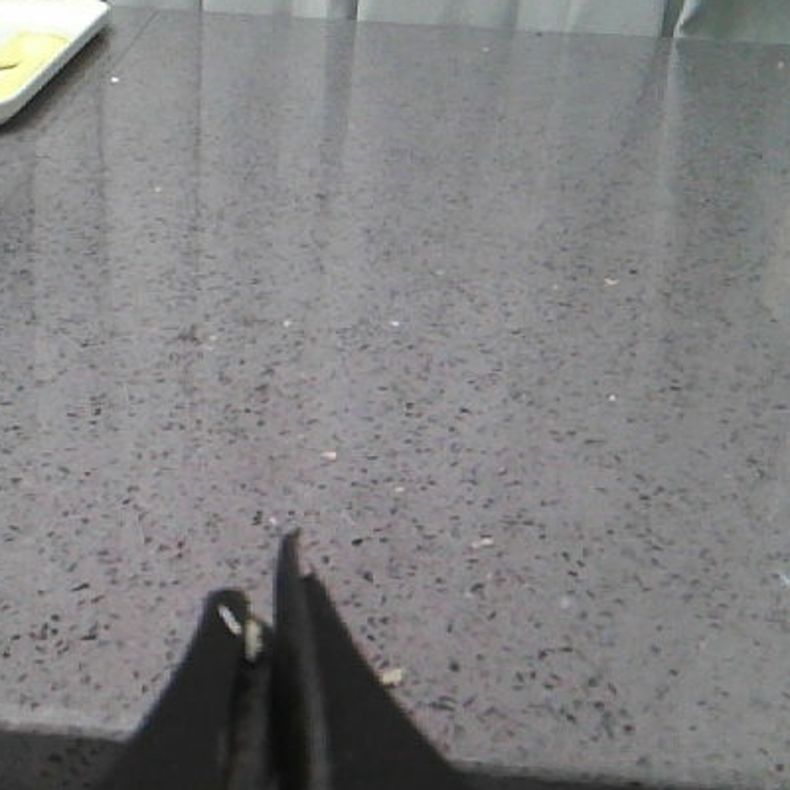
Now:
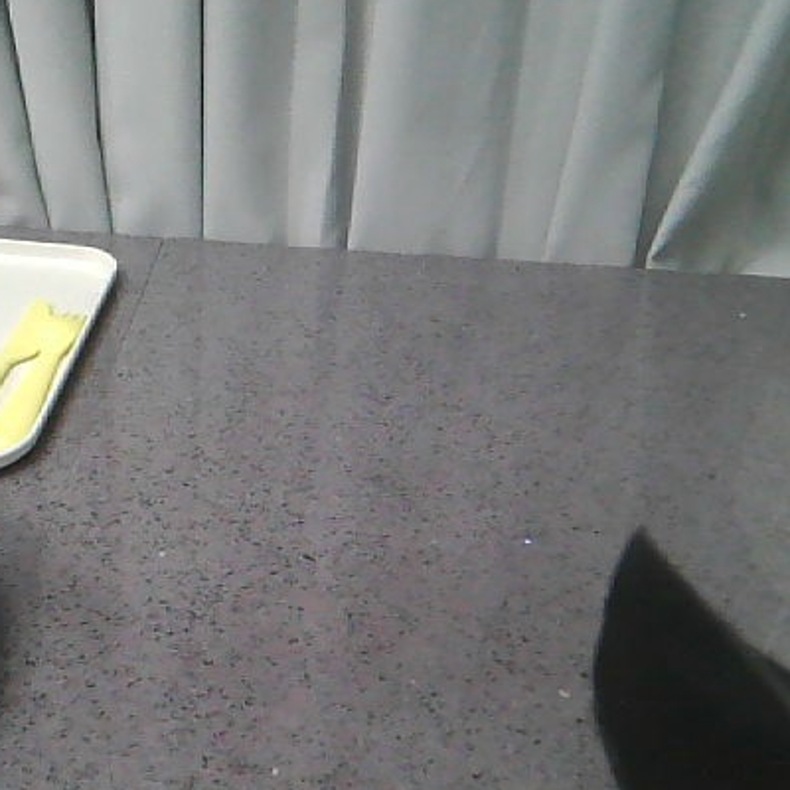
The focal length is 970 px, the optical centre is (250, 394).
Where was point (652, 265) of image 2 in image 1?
[680, 35]
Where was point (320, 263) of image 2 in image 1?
[328, 27]
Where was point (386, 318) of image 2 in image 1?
[399, 61]
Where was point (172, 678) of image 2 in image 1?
[170, 265]
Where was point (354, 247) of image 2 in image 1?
[363, 19]
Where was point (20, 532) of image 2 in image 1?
[0, 172]
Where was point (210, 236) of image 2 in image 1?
[209, 7]
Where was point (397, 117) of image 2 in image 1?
out of view
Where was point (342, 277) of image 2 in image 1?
[351, 36]
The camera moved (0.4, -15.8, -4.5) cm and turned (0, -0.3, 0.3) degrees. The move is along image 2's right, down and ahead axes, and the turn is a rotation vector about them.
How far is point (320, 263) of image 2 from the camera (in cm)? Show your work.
Same point in image 1: (328, 27)
Lens distortion: small
Corrected for the turn = (328, 27) rotated by (0, 0.3, -0.3) degrees = (331, 26)
Parallax in y = 26 - 263 = -237 px
Pixels from centre = 26 - 394 = -368 px
Depth = (focal length * move down - pixels from centre * move ahead) / parallax = (970 * (-15.8) - (-368) * (-4.5)) / (-237) = (-15326 - 1656) / (-237) = -16982 / (-237) = 71.7 cm
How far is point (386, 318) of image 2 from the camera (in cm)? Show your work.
Same point in image 1: (399, 61)
Lens distortion: small
Corrected for the turn = (399, 61) rotated by (0, 0.3, -0.3) degrees = (402, 60)
Parallax in y = 60 - 318 = -258 px
Pixels from centre = 60 - 394 = -334 px
Depth = (focal length * move down - pixels from centre * move ahead) / parallax = (970 * (-15.8) - (-334) * (-4.5)) / (-258) = (-15326 - 1503) / (-258) = -16829 / (-258) = 65.2 cm
